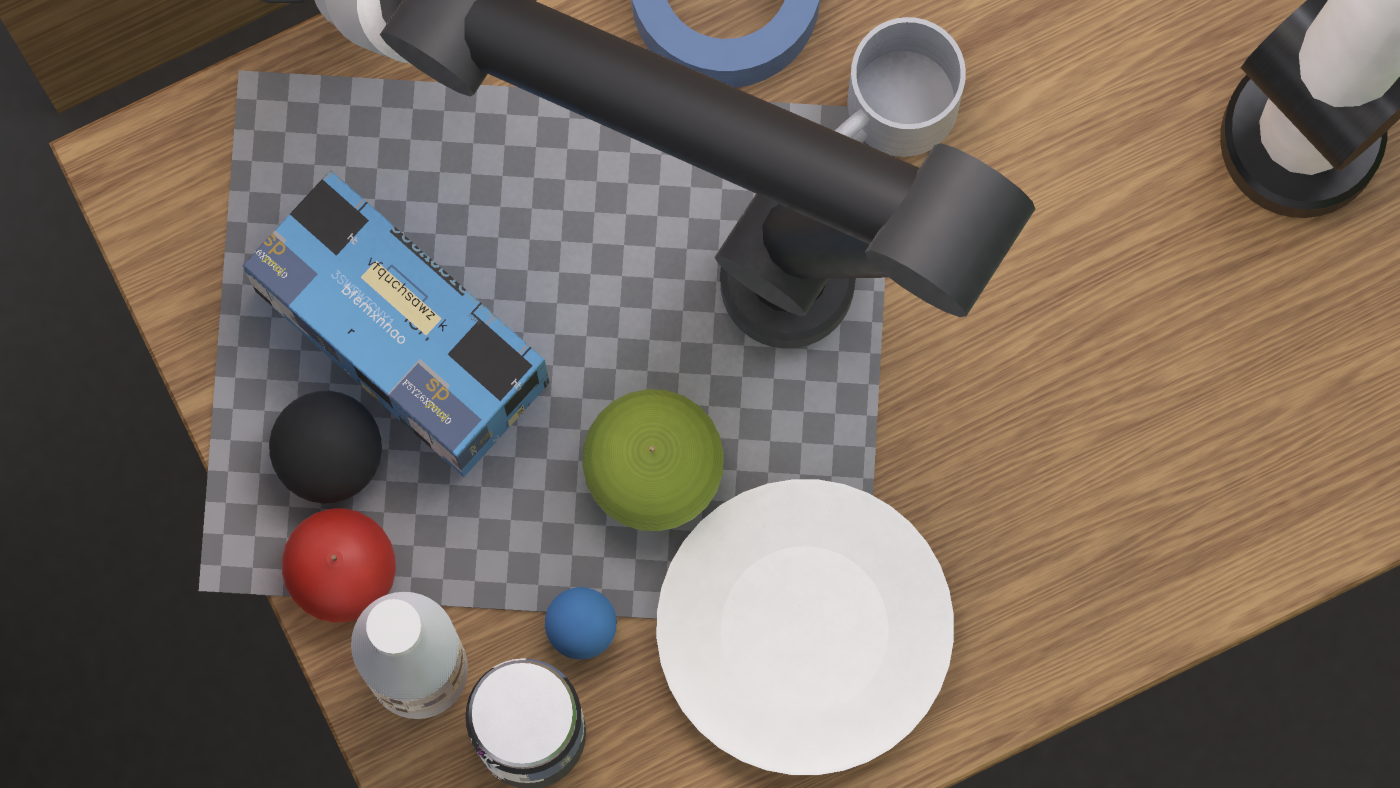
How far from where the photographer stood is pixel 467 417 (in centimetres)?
290.4

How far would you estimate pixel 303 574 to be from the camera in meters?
2.923

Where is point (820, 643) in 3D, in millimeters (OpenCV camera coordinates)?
(72, 148, 2969)

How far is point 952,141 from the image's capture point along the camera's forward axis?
3.023m

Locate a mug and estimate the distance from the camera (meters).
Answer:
(904, 87), 3.022 meters

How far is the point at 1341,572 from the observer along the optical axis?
2982mm

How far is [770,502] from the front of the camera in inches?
116.93

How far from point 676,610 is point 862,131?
309 mm

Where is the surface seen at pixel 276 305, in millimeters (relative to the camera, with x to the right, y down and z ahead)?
(-252, -53, 2974)

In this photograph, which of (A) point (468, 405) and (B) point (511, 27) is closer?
(B) point (511, 27)

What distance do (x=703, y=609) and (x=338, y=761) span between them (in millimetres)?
999

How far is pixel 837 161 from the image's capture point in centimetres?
258.8

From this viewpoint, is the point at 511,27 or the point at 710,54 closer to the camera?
the point at 511,27

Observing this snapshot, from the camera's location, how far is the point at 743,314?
2969 millimetres

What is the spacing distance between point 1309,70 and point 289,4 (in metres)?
1.386

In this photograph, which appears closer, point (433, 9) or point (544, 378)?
point (433, 9)

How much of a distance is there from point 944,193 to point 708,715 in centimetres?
51.0

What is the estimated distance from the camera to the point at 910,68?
3.024 meters

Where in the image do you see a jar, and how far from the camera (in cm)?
(526, 723), 283.7 cm
